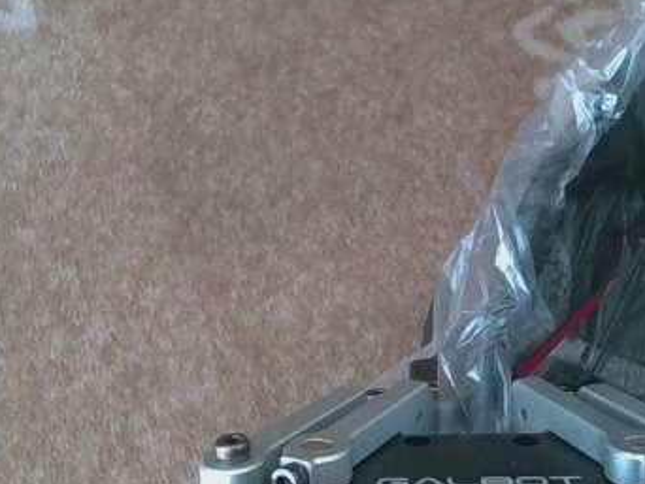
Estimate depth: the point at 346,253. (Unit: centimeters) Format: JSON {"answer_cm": 46}
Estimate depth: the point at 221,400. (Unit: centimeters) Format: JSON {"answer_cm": 44}
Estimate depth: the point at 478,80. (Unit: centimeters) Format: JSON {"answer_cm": 48}
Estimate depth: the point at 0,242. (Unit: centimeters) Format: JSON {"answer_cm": 45}
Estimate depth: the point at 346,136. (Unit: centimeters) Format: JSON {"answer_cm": 47}
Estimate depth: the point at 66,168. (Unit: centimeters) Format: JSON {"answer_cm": 46}
